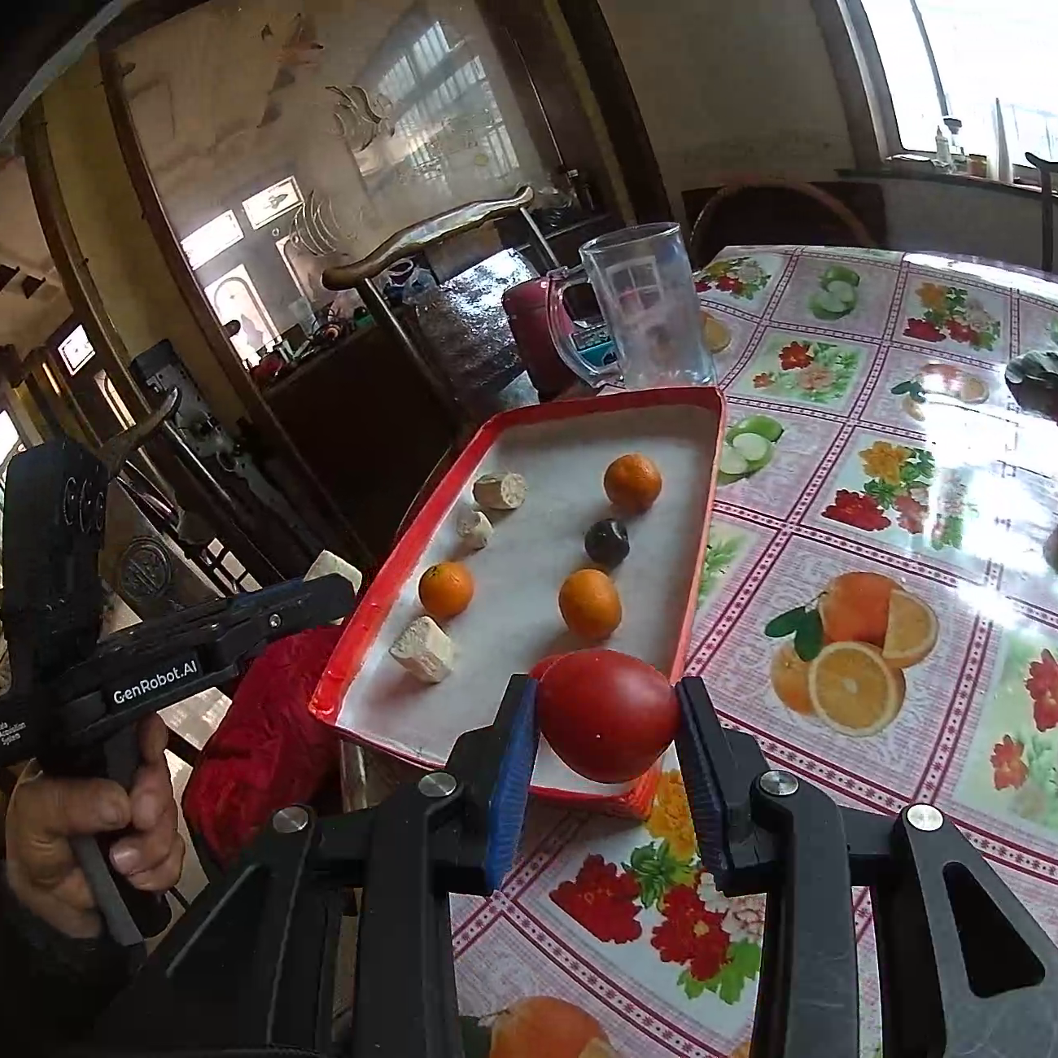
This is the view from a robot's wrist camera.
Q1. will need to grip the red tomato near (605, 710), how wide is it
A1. The red tomato near (605, 710): about 1.3 inches.

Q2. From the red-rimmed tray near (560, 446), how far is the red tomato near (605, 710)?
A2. Around 12.8 inches.

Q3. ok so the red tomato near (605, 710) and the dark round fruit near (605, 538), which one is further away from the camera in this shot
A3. It would be the dark round fruit.

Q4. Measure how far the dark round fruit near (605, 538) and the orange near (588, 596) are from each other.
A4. Looks like 2.0 inches.

